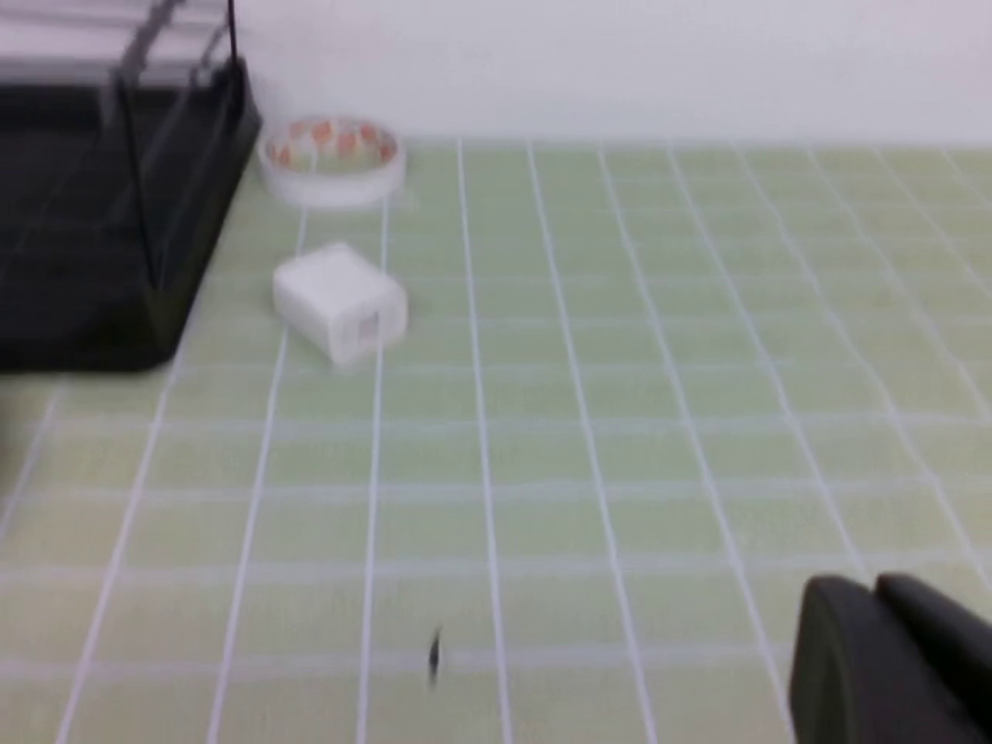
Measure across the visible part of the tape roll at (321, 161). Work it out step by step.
Real size ~ 8.9 cm
Edges: (261, 161), (405, 161)
Size in the image = 405 - 261 = 144 px
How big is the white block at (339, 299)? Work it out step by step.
Real size ~ 6.5 cm
Edges: (291, 260), (390, 342)
Size in the image = sqrt((390 - 291)**2 + (342 - 260)**2) = 129 px
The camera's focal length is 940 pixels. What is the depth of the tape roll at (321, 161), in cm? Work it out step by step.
Distance from the camera = focal length * real size / size in the image = 940 * 8.9 / 144 = 58.1 cm
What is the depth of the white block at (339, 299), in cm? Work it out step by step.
Distance from the camera = focal length * real size / size in the image = 940 * 6.5 / 129 = 47.4 cm
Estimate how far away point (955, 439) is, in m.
0.45
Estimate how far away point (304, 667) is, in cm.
33.1
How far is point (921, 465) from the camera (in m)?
0.43
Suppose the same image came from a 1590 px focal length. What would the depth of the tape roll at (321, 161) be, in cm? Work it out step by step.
Distance from the camera = focal length * real size / size in the image = 1590 * 8.9 / 144 = 98.3 cm
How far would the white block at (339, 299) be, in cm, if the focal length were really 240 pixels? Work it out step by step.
Distance from the camera = focal length * real size / size in the image = 240 * 6.5 / 129 = 12.1 cm
